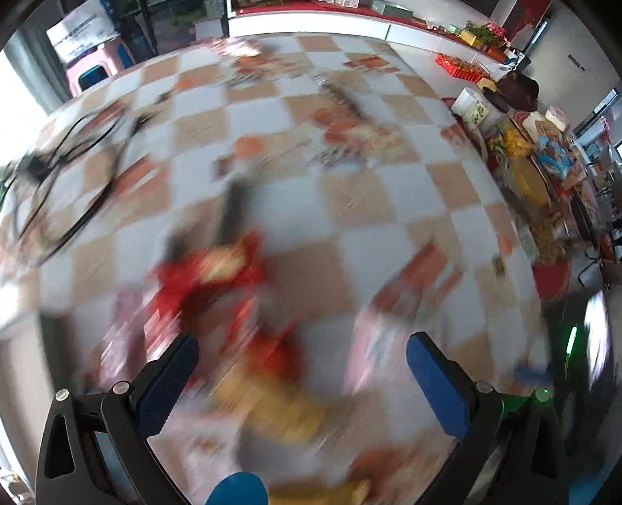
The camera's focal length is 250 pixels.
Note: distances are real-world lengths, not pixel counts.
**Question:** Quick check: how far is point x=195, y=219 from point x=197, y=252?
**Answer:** approx. 35 mm

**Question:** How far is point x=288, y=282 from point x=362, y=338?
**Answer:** approx. 81 mm

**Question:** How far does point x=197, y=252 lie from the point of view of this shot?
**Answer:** approx. 207 mm

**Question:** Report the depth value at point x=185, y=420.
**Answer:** approx. 160 mm

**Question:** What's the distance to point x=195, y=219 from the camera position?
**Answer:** approx. 216 mm

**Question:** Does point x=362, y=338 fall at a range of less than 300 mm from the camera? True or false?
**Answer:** true

